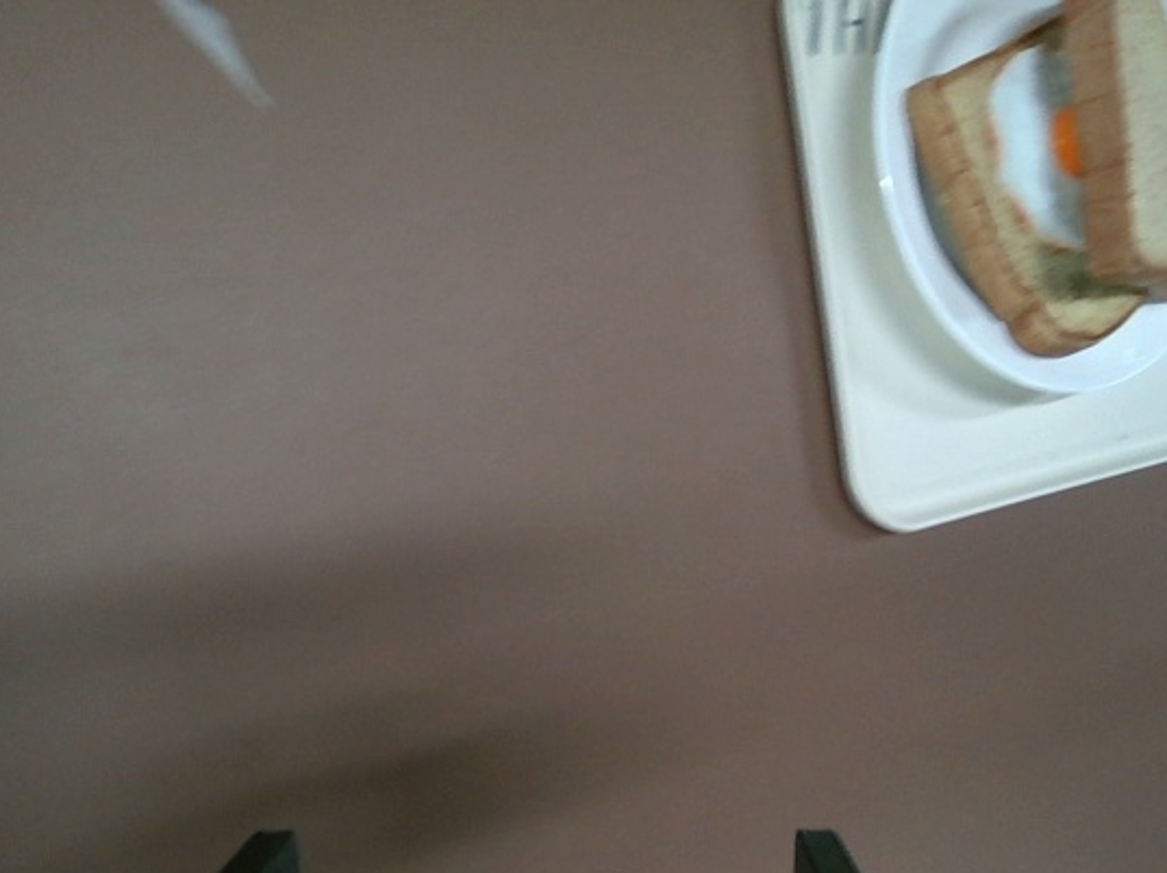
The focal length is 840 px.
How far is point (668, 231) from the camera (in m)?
0.349
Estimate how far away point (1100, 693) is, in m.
0.463
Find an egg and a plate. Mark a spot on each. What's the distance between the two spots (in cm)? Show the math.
Egg: pixel (1033, 92), depth ≈ 36.6 cm
Plate: pixel (931, 38), depth ≈ 38.0 cm
Gap in the image plane ≈ 5.1 cm
Depth gap = 38.0 - 36.6 = 1.4 cm
Distance = sqrt(gap in the image plane^2 + depth gap^2) = sqrt(5.1^2 + 1.4^2) = 5.3 cm
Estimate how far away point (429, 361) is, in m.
0.317
